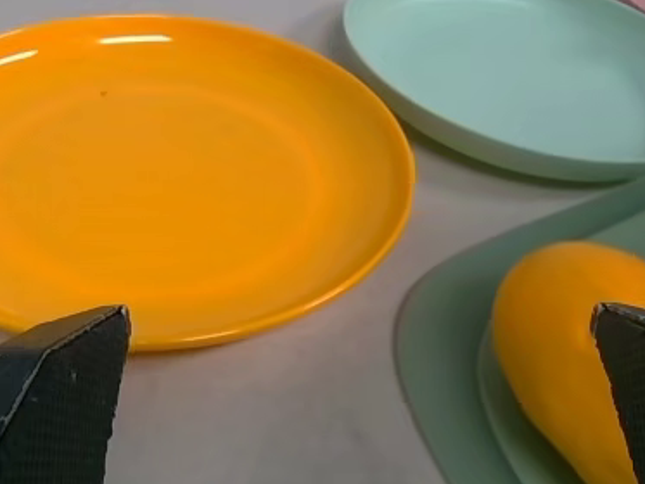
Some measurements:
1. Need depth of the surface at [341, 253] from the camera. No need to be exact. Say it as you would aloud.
Twenty-three centimetres.
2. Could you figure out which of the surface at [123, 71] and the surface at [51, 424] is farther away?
The surface at [123, 71].
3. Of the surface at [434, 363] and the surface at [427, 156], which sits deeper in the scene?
The surface at [427, 156].
